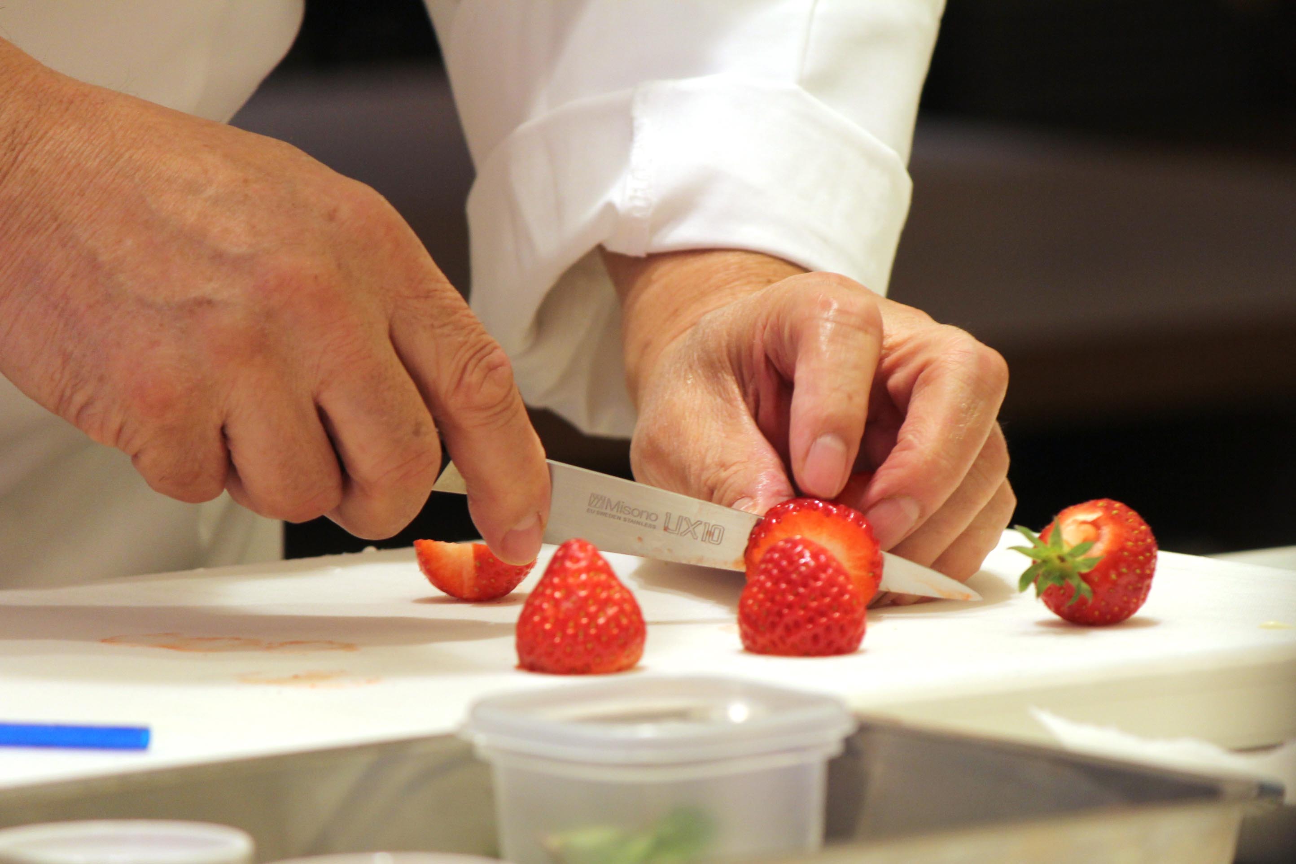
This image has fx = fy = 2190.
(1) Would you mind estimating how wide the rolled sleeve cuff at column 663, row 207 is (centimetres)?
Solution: 11 cm
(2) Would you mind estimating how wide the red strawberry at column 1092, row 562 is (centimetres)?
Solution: 3 cm
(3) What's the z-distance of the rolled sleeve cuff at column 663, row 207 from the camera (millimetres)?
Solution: 694 mm
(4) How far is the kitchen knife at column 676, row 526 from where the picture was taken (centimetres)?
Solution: 59 cm
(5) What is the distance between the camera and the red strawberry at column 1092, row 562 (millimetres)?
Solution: 542 mm
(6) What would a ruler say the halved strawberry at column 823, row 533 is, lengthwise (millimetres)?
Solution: 34 mm
